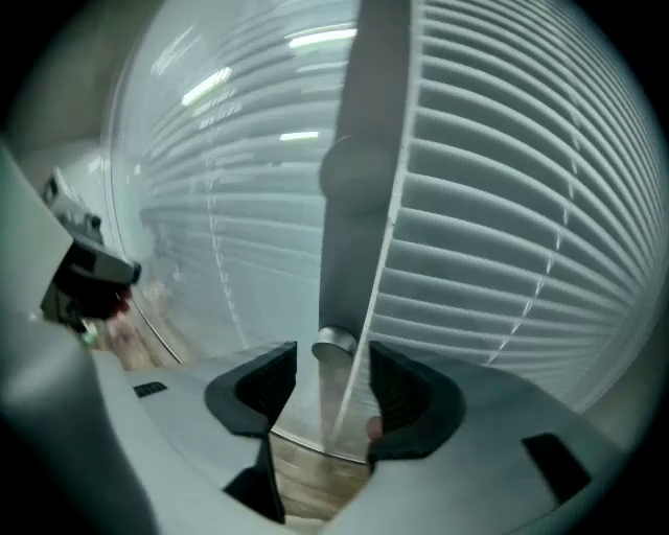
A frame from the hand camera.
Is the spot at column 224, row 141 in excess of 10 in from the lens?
No.
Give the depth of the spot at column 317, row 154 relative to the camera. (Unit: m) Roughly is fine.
Around 0.10 m.
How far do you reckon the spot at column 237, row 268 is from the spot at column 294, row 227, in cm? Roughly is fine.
Around 9 cm.
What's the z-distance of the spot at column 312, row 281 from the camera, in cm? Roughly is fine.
Around 14 cm.
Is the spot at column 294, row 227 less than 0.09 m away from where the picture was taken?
No.
